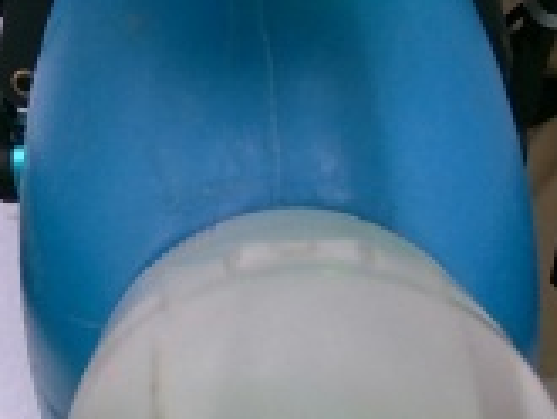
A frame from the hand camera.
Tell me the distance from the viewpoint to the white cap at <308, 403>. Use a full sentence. The distance between the lens and the white cap at <308, 403> is 5.2 cm.
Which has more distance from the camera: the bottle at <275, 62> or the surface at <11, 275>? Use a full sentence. Of the pair the surface at <11, 275> and the bottle at <275, 62>, the one farther out is the surface at <11, 275>.
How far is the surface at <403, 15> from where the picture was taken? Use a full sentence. Measured from the camera, the surface at <403, 15> is 8.2 cm away.
